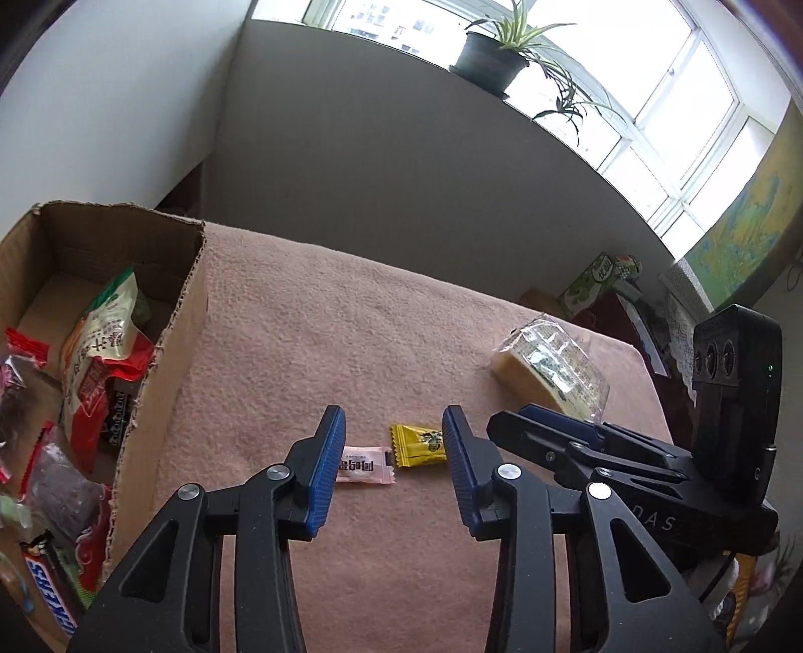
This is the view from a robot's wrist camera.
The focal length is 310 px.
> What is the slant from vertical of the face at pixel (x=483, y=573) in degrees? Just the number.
90
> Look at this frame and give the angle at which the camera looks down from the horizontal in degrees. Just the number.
44
